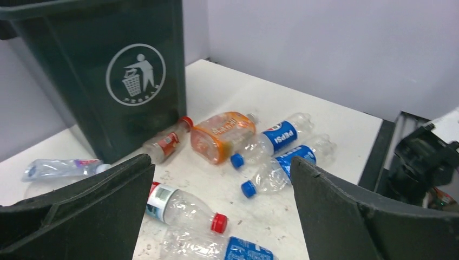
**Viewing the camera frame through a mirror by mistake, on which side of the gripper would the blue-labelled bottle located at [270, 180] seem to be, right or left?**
left

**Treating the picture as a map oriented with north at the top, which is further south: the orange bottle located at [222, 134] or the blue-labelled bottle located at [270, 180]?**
the blue-labelled bottle

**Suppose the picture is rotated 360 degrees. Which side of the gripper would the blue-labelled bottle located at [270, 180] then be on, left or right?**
right

